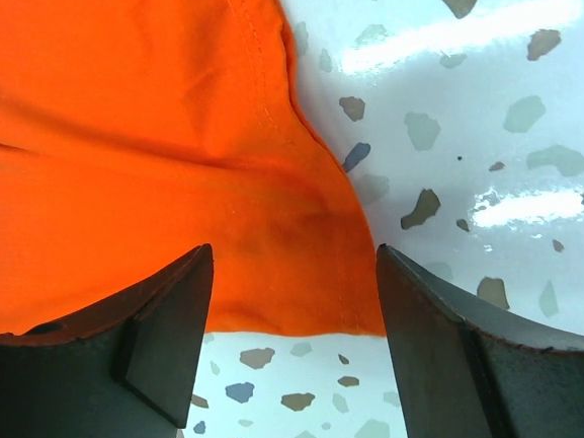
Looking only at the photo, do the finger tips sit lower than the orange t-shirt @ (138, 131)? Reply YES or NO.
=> YES.
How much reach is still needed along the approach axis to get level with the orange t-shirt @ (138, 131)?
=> 0.067 meters or so.
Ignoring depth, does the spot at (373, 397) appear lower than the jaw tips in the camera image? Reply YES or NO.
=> YES.
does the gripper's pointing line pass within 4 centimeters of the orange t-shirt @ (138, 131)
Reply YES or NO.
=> NO
